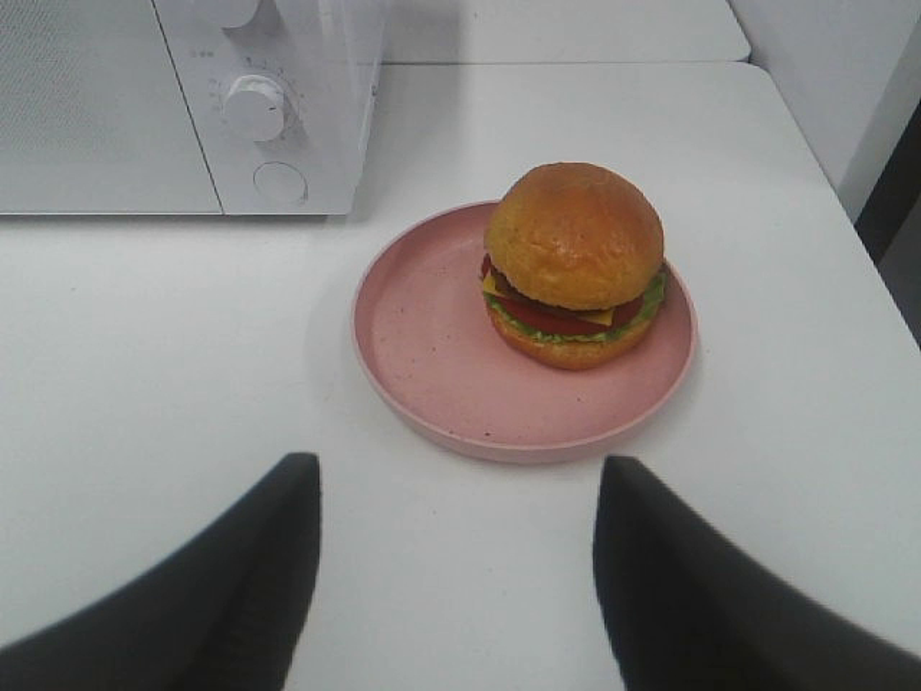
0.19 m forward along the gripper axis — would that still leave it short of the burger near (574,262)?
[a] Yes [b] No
a
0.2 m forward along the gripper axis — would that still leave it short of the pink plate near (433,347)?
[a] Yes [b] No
a
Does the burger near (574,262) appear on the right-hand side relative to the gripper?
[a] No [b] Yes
b
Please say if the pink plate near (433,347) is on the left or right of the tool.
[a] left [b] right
a
